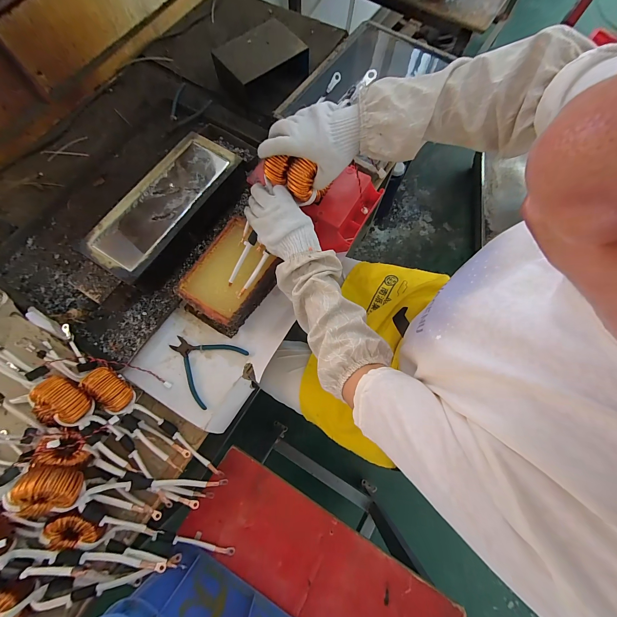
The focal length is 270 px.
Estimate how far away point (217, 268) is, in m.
0.507
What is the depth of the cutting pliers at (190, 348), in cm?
52.5
